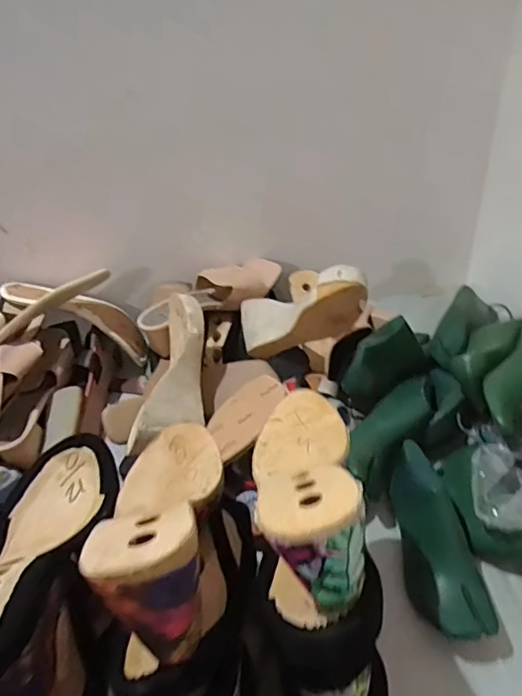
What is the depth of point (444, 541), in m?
0.545
